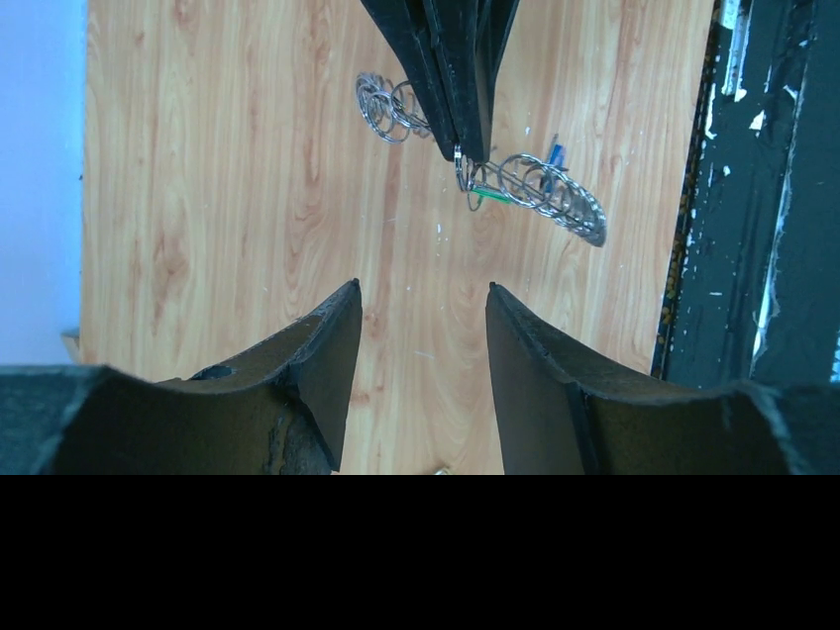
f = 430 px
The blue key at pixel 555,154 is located 29.0 cm from the end effector's fingertips.
